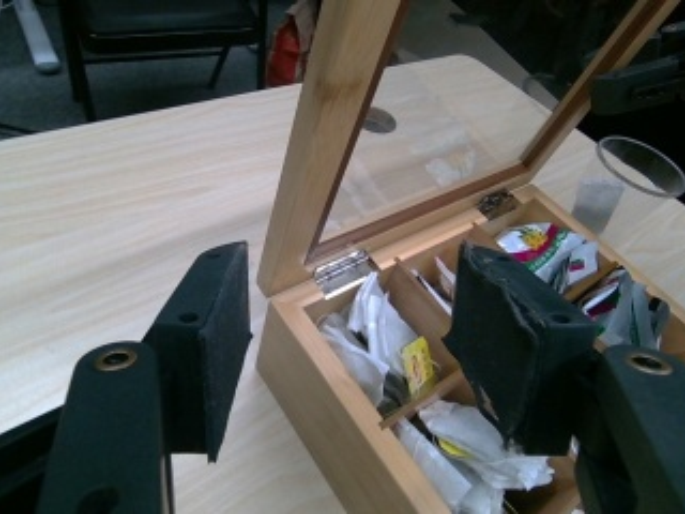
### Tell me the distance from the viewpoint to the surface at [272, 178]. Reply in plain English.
The camera is 0.401 metres from the surface at [272, 178].

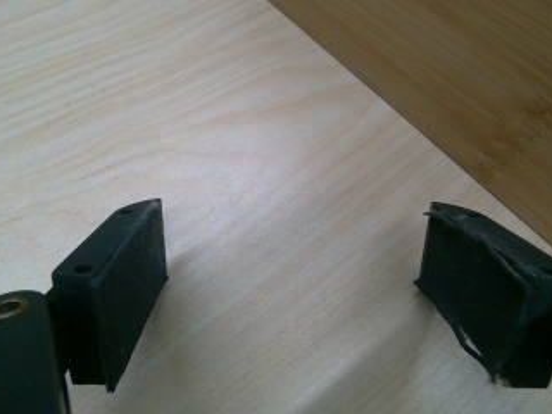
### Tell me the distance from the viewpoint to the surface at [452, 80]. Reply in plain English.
The camera is 0.114 metres from the surface at [452, 80].

